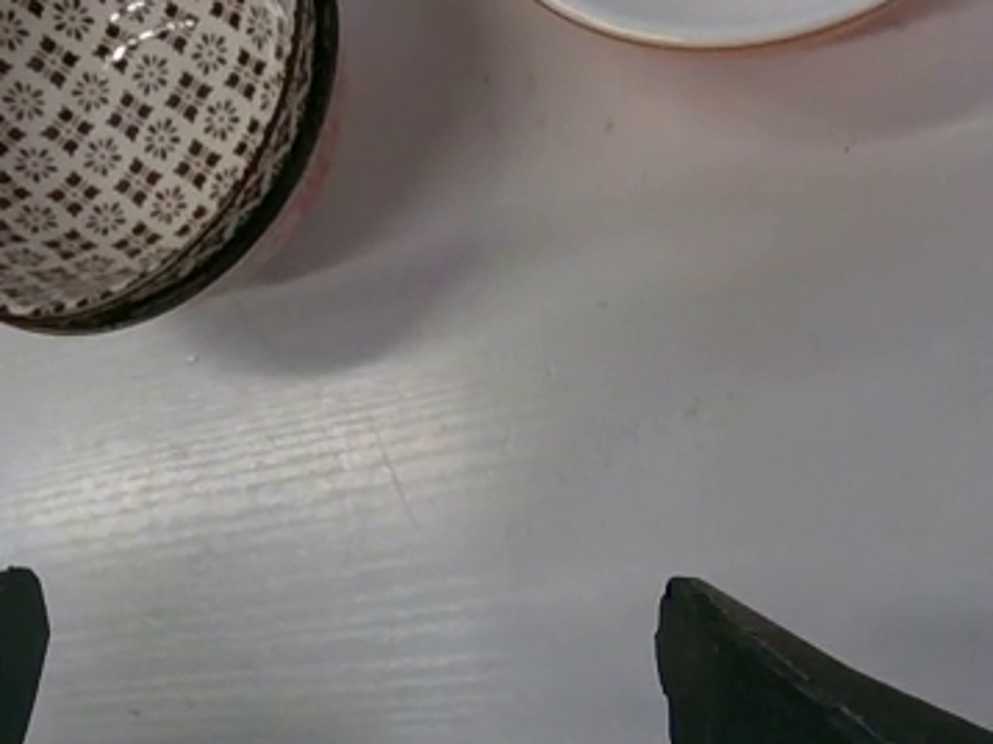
Robot, is the patterned bowl seen at (x=73, y=26) under 3 in from your finger tips? Yes or no?

no

